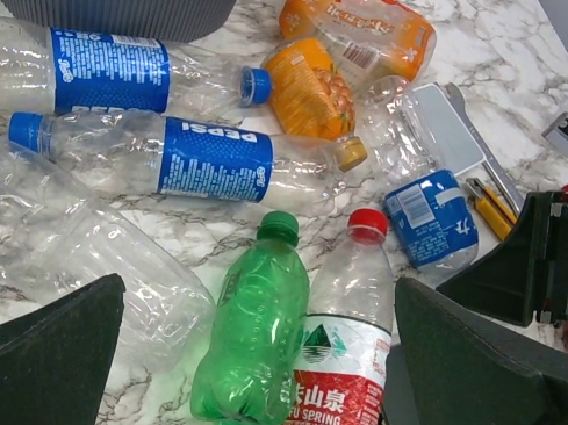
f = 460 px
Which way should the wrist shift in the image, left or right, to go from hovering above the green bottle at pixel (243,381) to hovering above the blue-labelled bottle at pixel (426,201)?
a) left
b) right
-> b) right
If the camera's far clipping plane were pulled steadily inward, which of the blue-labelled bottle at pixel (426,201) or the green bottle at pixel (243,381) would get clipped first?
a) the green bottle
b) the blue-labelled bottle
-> b) the blue-labelled bottle
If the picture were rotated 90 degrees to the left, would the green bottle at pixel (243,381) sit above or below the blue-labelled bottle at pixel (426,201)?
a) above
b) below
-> b) below
